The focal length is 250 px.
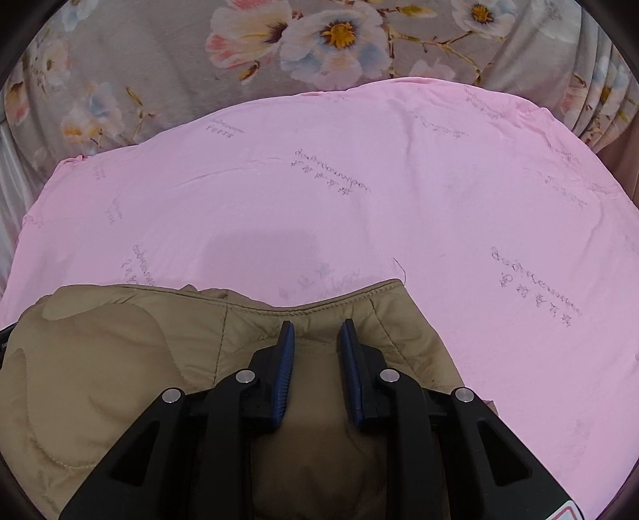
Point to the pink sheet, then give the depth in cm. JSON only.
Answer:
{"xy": [399, 200], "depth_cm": 20.9}

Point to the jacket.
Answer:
(100, 360)

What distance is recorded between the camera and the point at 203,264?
0.19 meters

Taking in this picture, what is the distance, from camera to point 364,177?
0.23 m

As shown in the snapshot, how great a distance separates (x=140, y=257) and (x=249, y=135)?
23.2cm

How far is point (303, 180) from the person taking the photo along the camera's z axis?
242mm

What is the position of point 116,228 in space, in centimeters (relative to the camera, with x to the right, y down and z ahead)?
(-29.1, -5.8, 26.0)

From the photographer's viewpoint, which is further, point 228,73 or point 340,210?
point 228,73

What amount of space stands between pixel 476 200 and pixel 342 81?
1.308 feet

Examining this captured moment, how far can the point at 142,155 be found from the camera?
384 mm

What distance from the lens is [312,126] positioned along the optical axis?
0.31 meters

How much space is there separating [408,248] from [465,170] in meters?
0.15

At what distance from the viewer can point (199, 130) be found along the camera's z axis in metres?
0.36

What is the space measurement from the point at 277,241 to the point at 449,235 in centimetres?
13.9

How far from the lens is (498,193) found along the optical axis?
20.6cm

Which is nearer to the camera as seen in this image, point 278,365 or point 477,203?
point 278,365

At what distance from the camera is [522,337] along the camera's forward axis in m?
0.12

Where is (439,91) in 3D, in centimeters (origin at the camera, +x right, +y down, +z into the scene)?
(24.1, -36.1, 36.7)

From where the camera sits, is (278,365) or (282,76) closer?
(278,365)
